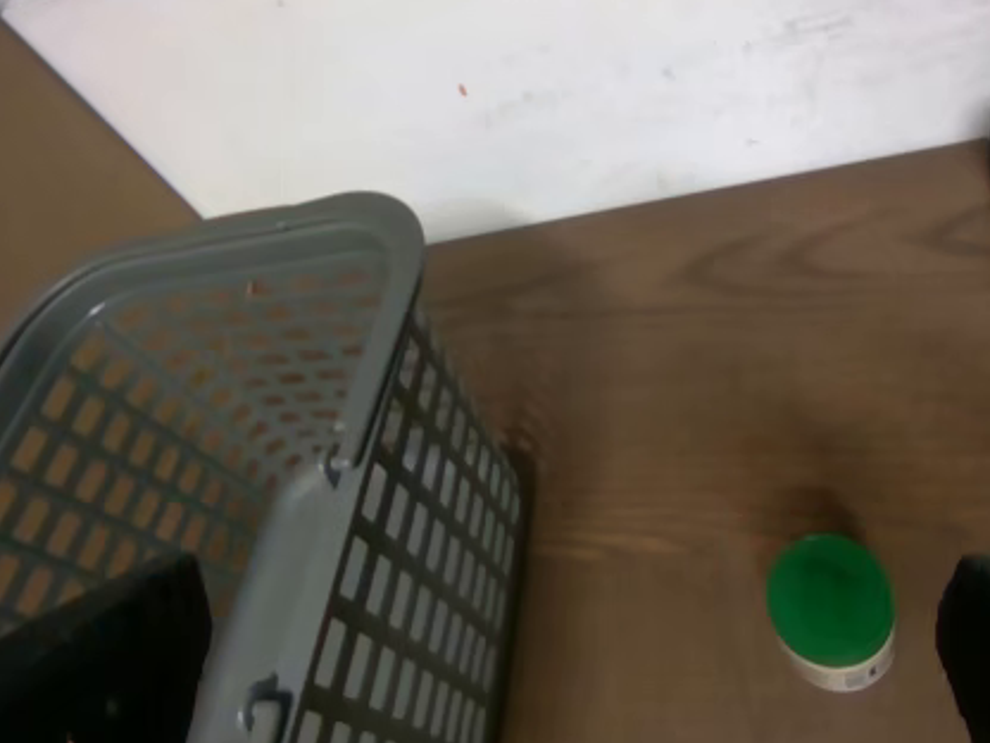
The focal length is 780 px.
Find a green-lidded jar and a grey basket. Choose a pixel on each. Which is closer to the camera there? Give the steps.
Green-lidded jar: pixel (829, 584), depth ≈ 41.6 cm
Grey basket: pixel (215, 408), depth ≈ 57.8 cm
Depths: 41.6 < 57.8
Closer: green-lidded jar
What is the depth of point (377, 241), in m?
0.416
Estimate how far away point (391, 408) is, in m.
0.378
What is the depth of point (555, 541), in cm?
57.4
